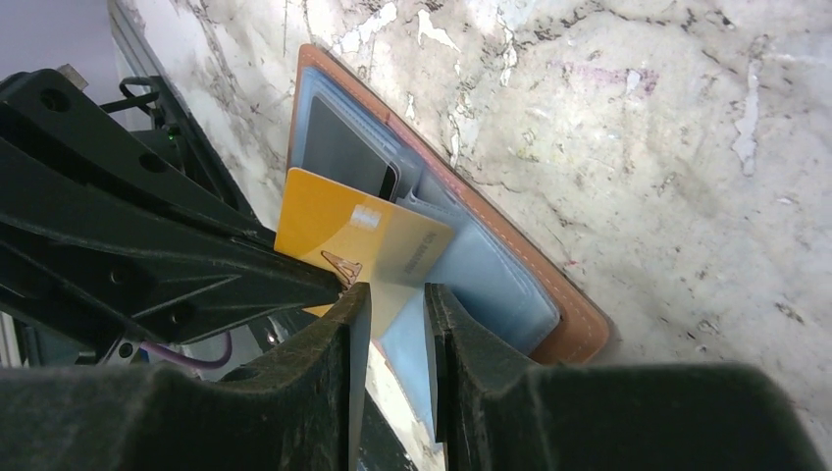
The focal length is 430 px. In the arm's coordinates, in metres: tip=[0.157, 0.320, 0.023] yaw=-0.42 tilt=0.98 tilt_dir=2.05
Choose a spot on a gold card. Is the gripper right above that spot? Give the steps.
Gold card: at (353, 235)
Where the gripper would land: (415, 284)
Error right in the image ≈ -0.010 m
Error up in the image ≈ 0.021 m
Image right, in the arm's axes = (cos(yaw), sin(yaw)) = (cos(-0.42), sin(-0.42)) = (0.913, -0.408)
Image up, in the arm's axes = (-sin(yaw), cos(yaw)) = (0.408, 0.913)
Move = error right × image right + error up × image up = -0.010 × (0.913, -0.408) + 0.021 × (0.408, 0.913) = (-0.001, 0.023) m
New position = tip + move = (0.157, 0.320) + (-0.001, 0.023) = (0.156, 0.343) m
Distance to move = √((-0.001)² + 0.023²) = 0.023 m
Lined up (within 0.02 m)? 0.023 ≥ 0.02, so no
